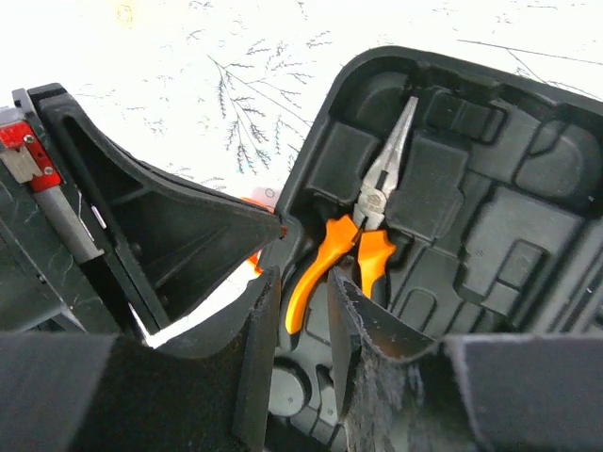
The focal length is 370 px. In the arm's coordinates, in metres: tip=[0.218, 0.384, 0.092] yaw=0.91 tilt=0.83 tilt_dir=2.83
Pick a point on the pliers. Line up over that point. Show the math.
Pliers: at (344, 231)
Where the gripper would land: (343, 251)
Gap right in the image: about 0.001 m
Gap up in the image: about 0.011 m
Image right, in the arm's axes = (cos(yaw), sin(yaw)) = (cos(0.91), sin(0.91)) = (0.614, 0.790)
Image up, in the arm's axes = (-sin(yaw), cos(yaw)) = (-0.790, 0.614)
Move = gap right * image right + gap up * image up = 0.001 * (0.614, 0.790) + 0.011 * (-0.790, 0.614) = (-0.008, 0.008) m
New position = tip + move = (0.218, 0.384) + (-0.008, 0.008) = (0.210, 0.392) m
Distance to move = sqrt((-0.008)^2 + 0.008^2) = 0.011 m
Already lined up (within 0.02 m)? 0.011 < 0.02, so yes
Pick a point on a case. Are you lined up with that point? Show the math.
Case: at (495, 207)
Where the gripper would land: (343, 251)
Gap right in the image: about 0.075 m
Gap up in the image: about 0.026 m
Image right, in the arm's axes = (cos(yaw), sin(yaw)) = (cos(0.91), sin(0.91)) = (0.614, 0.790)
Image up, in the arm's axes = (-sin(yaw), cos(yaw)) = (-0.790, 0.614)
Move = gap right * image right + gap up * image up = 0.075 * (0.614, 0.790) + 0.026 * (-0.790, 0.614) = (0.026, 0.075) m
New position = tip + move = (0.218, 0.384) + (0.026, 0.075) = (0.244, 0.459) m
Distance to move = sqrt(0.026^2 + 0.075^2) = 0.079 m
Lined up (within 0.02 m)? 0.079 >= 0.02, so no
